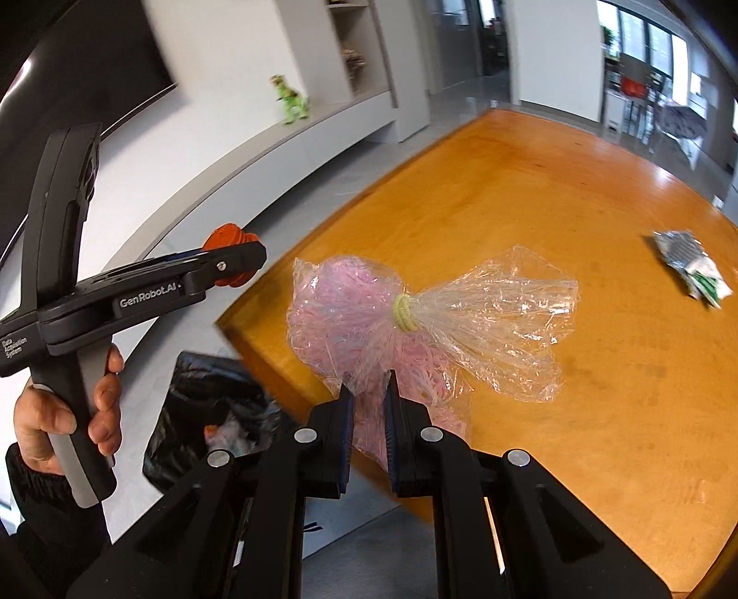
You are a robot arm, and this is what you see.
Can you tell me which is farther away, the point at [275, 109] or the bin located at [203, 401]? The point at [275, 109].
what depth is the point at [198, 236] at 738 mm.
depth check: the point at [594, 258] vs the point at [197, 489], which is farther The point at [594, 258].
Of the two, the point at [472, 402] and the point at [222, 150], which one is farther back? The point at [222, 150].
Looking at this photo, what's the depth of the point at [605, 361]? 159 mm.
